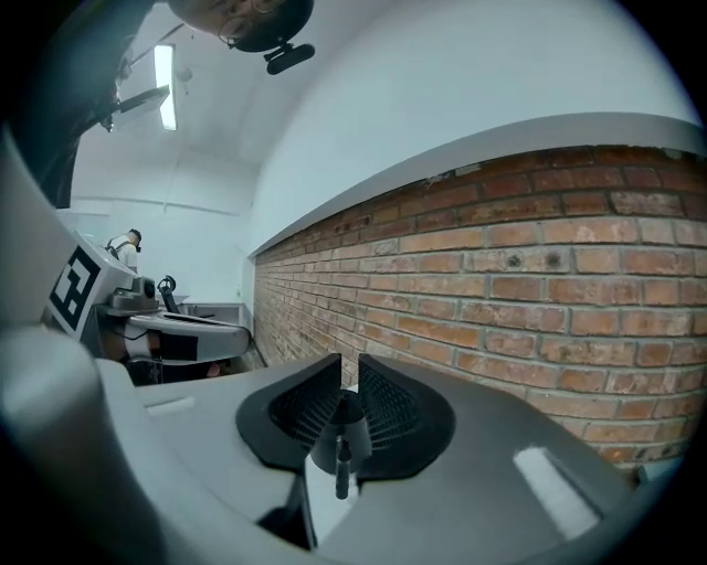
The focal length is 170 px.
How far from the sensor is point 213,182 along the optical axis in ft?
6.839

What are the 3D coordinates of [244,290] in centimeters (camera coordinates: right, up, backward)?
(-172.4, -22.5, -240.1)

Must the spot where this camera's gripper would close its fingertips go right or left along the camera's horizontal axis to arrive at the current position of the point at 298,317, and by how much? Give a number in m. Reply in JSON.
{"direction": "left", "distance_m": 0.332}

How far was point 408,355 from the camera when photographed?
439 millimetres

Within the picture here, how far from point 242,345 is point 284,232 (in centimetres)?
99.6

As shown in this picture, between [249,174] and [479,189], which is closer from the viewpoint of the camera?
[479,189]

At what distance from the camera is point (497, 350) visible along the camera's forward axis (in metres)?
0.272

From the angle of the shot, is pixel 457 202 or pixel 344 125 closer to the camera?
pixel 457 202

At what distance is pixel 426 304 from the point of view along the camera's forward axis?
415 mm

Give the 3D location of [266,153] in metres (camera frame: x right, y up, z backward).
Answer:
(-1.401, 2.023, -2.192)

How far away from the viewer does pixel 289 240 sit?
4.010 ft

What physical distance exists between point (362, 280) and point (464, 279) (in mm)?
341

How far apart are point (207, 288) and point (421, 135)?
2.981 m

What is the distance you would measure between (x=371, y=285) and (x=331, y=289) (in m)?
0.242

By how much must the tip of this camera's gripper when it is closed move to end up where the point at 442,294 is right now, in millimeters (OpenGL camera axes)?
(233, 10, -279)

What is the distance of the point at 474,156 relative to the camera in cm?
26.2

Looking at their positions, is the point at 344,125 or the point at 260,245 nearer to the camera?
the point at 344,125

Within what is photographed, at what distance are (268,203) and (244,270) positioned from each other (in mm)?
1537

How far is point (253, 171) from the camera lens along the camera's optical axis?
2515mm

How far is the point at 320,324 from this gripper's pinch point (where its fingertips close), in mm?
740

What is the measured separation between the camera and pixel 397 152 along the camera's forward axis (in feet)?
1.111

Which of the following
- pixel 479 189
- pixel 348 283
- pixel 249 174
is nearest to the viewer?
pixel 479 189

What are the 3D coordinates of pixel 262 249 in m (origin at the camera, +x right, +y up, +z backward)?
(-0.993, 0.298, -1.701)

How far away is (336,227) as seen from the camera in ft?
2.476

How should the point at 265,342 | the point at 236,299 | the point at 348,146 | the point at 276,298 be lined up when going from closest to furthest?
the point at 348,146 → the point at 276,298 → the point at 265,342 → the point at 236,299

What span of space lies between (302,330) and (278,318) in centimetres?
49.4

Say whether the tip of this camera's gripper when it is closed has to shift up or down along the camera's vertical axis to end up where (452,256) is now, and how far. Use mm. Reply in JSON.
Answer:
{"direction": "up", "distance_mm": 103}
